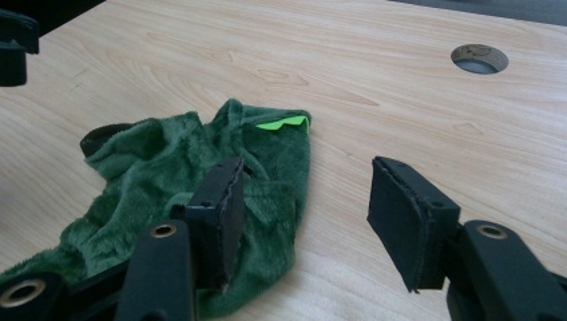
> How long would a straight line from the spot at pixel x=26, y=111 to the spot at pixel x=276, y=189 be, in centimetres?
32.3 cm.
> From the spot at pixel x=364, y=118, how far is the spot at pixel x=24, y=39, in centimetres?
25.7 cm.
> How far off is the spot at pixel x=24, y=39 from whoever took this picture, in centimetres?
19.6 cm.
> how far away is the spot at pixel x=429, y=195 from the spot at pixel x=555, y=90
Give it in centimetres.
26.8 cm.
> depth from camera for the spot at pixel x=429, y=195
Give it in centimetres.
7.4 cm.
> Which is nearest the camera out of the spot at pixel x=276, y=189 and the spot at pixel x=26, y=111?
The spot at pixel x=276, y=189.
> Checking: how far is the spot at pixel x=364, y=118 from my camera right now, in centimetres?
25.3 cm.
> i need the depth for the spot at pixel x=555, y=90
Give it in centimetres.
24.6 cm.
